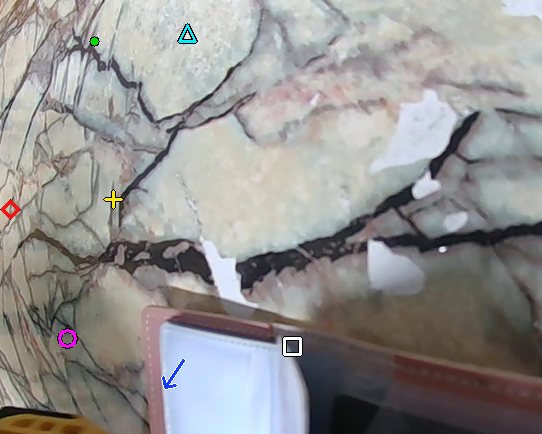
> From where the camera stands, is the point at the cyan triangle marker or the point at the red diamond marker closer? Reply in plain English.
For the point at the cyan triangle marker versus the point at the red diamond marker, closer to the camera is the point at the cyan triangle marker.
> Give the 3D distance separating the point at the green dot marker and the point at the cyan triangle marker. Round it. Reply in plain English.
Measured in 3D, the distance from the point at the green dot marker to the point at the cyan triangle marker is 9 cm.
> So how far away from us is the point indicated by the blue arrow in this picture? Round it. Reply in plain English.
By my estimate, the point indicated by the blue arrow is 15 cm from the camera.
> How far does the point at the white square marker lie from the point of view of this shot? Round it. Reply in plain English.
The distance from the camera to the point at the white square marker is 12 cm.
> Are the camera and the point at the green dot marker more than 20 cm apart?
yep
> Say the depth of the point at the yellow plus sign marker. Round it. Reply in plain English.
The photo places the point at the yellow plus sign marker at a depth of 21 cm.
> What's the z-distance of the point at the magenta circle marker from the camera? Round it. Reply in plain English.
Along the camera's viewing axis, the point at the magenta circle marker is 25 cm out.
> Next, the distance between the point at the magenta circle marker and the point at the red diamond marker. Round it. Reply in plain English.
Between the point at the magenta circle marker and the point at the red diamond marker, the distance is 15 cm.
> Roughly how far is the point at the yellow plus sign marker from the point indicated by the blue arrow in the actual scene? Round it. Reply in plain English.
The vector from the point at the yellow plus sign marker to the point indicated by the blue arrow has a length of 9 cm.
